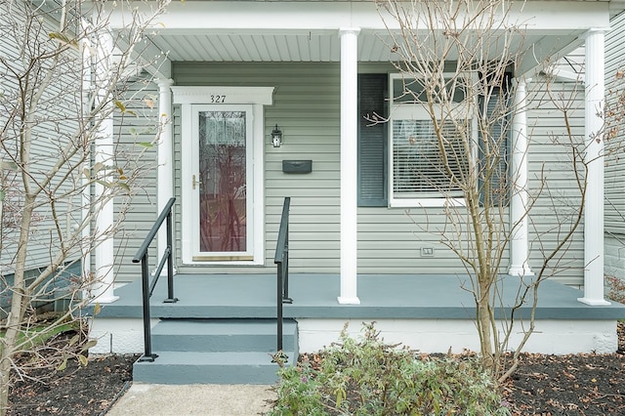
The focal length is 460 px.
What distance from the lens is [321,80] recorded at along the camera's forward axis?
5.62 meters

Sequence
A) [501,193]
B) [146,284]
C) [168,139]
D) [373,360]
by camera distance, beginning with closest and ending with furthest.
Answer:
[373,360] < [501,193] < [146,284] < [168,139]

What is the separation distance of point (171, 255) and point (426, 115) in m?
3.42

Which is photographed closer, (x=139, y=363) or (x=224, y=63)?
(x=139, y=363)

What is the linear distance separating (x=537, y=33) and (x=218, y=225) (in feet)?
12.9

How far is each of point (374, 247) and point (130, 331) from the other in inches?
115

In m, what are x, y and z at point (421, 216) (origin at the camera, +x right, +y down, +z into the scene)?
(1.35, 0.10, 5.68)

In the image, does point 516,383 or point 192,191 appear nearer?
point 516,383

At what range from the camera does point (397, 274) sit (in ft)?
18.5

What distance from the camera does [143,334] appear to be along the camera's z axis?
4070 millimetres

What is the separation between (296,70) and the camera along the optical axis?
5605mm

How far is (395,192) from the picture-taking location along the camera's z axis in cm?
566

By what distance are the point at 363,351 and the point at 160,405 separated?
176cm

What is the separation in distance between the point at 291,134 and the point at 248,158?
1.98 ft

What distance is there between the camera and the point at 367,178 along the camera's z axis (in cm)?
562

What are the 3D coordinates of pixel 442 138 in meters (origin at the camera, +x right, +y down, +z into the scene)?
(0.87, -0.47, 3.08)

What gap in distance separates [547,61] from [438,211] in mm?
2467

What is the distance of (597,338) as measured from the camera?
4.07 meters

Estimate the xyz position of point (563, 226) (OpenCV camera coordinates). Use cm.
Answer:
(313, 22, 572)

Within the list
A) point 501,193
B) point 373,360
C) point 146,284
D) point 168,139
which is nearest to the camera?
point 373,360

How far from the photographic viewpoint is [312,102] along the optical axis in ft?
18.5

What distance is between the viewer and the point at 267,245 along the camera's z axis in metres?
5.66

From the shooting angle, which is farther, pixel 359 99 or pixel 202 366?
pixel 359 99
